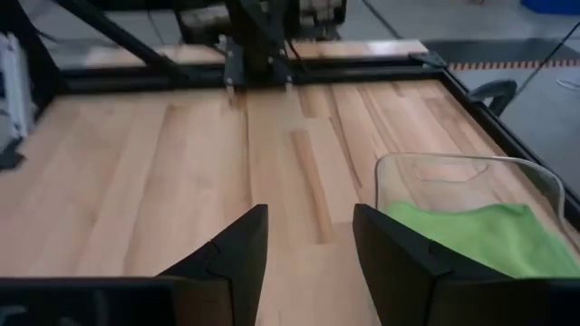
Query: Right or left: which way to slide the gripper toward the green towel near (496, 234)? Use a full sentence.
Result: The side of the gripper that the green towel near (496, 234) is on is the right.
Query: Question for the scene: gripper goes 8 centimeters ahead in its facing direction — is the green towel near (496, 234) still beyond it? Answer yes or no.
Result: yes
